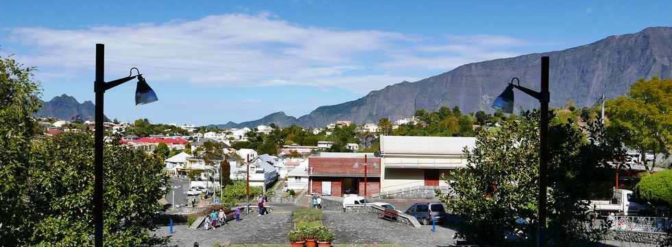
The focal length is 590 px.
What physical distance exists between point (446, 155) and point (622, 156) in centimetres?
4020

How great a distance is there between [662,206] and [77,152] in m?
29.3

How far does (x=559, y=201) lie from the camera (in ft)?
45.6

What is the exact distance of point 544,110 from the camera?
9.88 meters

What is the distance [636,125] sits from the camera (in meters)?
45.1

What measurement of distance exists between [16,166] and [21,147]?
1076mm

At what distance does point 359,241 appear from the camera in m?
26.3

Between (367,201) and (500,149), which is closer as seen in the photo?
(500,149)

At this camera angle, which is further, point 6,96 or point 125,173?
point 6,96

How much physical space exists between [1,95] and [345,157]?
42.6 meters

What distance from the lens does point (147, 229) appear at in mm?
14328

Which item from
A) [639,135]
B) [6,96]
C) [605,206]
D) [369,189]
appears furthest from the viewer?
[369,189]

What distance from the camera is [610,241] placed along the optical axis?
88.9 feet

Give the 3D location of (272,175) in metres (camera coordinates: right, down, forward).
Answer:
(-8.10, 6.70, 74.75)

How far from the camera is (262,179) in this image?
66.5 m

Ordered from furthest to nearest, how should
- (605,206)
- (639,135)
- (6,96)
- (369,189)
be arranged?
1. (369,189)
2. (639,135)
3. (605,206)
4. (6,96)

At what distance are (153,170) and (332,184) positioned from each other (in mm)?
40428

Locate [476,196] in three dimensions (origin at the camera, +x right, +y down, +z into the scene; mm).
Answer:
(3771, 1964, 15734)

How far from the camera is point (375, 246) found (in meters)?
25.0

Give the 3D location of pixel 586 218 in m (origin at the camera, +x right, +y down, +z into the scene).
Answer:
(6.05, 2.29, 14.12)

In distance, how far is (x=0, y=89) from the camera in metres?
16.7

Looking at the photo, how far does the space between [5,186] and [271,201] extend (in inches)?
1603
